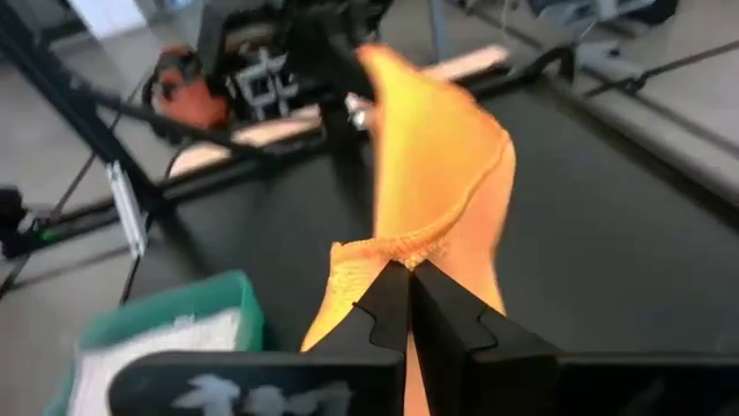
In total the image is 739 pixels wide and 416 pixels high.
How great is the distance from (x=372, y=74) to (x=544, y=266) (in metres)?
0.289

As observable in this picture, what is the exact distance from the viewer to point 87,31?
4070mm

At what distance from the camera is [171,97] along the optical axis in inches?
97.47

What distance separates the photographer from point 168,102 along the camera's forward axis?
2.496 meters

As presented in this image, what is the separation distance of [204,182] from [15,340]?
13.56 inches

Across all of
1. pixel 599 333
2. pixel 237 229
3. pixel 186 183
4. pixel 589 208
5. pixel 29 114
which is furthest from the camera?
pixel 29 114

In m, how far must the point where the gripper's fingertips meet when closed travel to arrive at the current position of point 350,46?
0.212

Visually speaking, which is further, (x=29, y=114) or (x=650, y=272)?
(x=29, y=114)

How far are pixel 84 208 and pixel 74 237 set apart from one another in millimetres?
57

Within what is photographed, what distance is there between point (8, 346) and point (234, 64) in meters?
0.565

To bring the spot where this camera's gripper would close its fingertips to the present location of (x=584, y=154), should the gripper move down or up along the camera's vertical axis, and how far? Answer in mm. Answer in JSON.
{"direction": "up", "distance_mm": 96}

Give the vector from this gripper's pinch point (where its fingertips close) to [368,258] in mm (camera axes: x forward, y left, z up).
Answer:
(3, 11, 4)

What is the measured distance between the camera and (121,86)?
307.7 cm

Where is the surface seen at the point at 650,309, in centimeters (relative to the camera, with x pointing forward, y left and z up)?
(34.9, -26.4, -9.4)

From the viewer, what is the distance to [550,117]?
0.598 meters

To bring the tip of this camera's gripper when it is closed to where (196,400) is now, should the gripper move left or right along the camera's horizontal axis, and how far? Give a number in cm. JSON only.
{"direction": "left", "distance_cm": 2.7}

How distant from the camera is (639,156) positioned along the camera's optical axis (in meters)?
0.490

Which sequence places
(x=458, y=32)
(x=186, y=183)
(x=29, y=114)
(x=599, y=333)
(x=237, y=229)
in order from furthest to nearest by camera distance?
(x=29, y=114), (x=458, y=32), (x=186, y=183), (x=237, y=229), (x=599, y=333)

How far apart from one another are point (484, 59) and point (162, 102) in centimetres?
244.4

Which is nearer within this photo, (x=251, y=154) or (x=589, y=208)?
(x=589, y=208)

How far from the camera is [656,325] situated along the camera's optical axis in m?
0.338

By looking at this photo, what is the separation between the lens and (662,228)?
408 millimetres

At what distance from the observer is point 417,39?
9.150ft

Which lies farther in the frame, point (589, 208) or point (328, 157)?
point (328, 157)

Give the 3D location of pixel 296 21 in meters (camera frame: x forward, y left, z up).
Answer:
(0.251, 0.050, 0.127)

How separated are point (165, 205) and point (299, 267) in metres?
0.336

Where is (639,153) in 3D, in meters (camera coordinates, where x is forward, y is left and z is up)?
(0.490, -0.356, 0.075)
